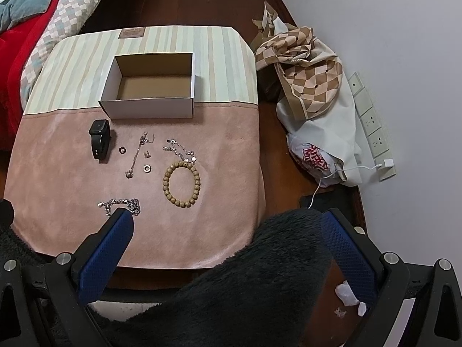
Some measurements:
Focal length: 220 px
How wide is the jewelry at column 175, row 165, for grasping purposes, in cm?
6.8 cm
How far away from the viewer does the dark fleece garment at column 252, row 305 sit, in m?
0.252 m
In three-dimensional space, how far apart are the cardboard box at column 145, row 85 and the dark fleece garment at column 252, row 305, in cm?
47.2 cm
